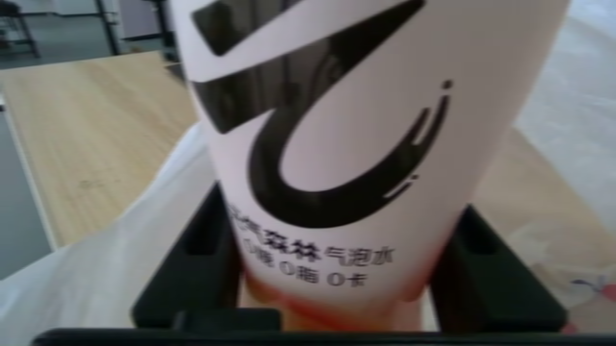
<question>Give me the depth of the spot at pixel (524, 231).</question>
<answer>about 0.187 metres</answer>
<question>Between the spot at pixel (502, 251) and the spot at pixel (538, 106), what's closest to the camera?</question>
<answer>the spot at pixel (502, 251)</answer>
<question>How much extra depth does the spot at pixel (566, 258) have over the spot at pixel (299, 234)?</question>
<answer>about 0.103 metres</answer>
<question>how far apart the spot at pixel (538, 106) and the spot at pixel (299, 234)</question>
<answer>about 0.137 metres</answer>
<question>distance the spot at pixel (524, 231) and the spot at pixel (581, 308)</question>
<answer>about 0.047 metres</answer>
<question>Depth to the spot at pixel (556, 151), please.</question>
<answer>about 0.142 metres</answer>
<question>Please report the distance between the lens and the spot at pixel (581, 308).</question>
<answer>about 0.151 metres</answer>
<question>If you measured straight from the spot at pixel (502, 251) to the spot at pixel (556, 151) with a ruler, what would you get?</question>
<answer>about 0.094 metres</answer>
